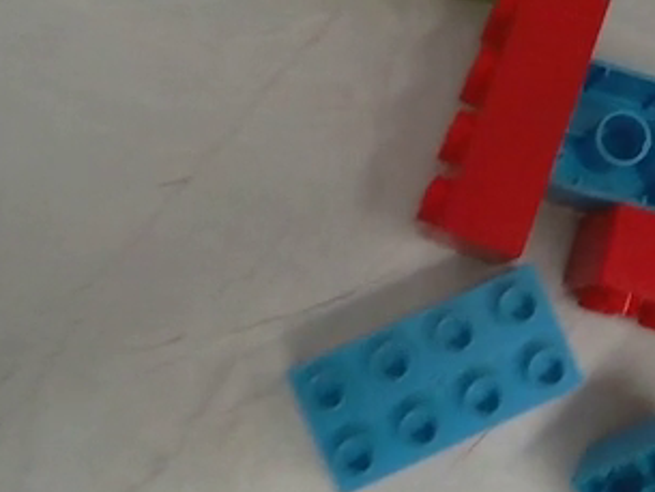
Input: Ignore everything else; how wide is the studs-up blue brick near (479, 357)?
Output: About 31 mm
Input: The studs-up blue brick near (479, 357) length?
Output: About 62 mm
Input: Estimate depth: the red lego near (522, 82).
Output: About 188 mm
